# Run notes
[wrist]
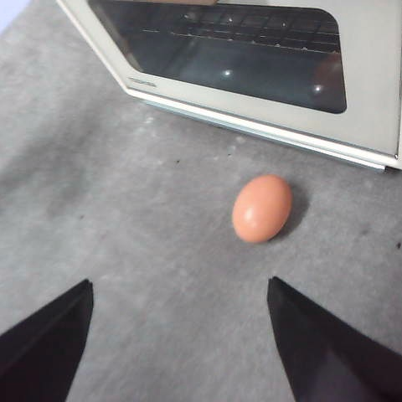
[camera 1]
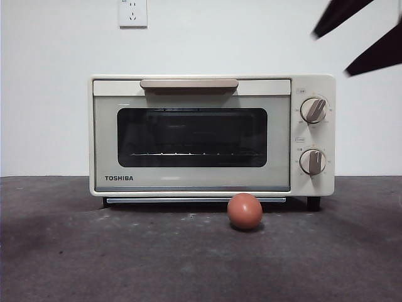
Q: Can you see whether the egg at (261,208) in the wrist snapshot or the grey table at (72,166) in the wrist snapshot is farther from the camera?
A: grey table
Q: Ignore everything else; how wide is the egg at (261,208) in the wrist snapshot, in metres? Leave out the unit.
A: 0.043
